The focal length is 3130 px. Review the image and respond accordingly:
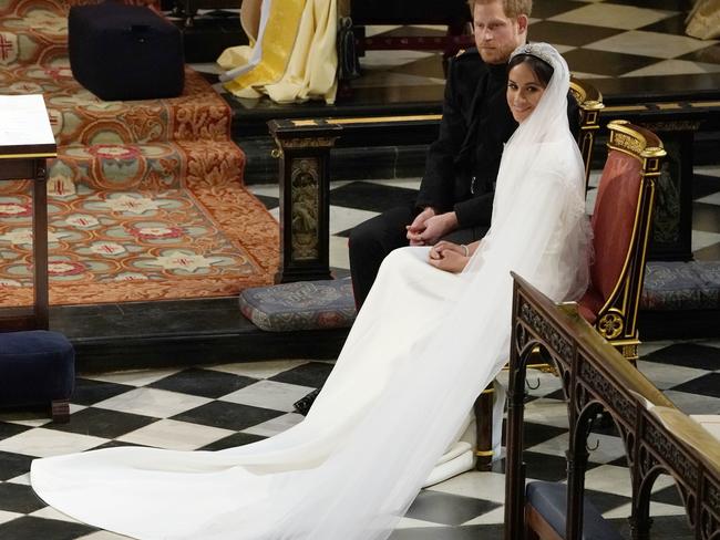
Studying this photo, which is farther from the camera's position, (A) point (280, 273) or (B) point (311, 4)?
(B) point (311, 4)

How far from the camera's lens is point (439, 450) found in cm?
956

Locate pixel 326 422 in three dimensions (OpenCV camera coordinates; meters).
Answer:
(-0.11, 0.50, 10.21)

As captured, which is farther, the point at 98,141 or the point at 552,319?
the point at 98,141

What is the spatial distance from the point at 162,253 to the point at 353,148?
3.26 metres

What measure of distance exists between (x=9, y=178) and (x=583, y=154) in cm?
211

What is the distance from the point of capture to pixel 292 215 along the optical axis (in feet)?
43.4

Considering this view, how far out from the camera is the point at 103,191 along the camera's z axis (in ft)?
53.8

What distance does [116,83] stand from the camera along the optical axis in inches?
687

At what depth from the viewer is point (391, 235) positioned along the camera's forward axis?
11576 mm

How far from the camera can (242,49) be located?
19252 mm

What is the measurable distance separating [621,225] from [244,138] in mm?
7065

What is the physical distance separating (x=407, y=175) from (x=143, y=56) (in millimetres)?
1607

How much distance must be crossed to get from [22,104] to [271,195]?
438cm

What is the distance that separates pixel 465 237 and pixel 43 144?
5.05 ft

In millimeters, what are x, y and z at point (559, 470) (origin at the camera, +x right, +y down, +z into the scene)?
(670, 673, 10487)

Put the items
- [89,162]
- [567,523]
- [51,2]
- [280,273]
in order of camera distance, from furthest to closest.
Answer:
1. [51,2]
2. [89,162]
3. [280,273]
4. [567,523]

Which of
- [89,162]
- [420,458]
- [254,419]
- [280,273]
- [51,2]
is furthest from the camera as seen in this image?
[51,2]

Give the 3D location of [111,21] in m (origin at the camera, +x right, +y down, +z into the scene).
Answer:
(-1.38, -1.38, 17.43)

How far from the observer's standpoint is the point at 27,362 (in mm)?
10973

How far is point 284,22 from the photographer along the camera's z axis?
59.1ft

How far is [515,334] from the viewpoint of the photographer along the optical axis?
7999 mm
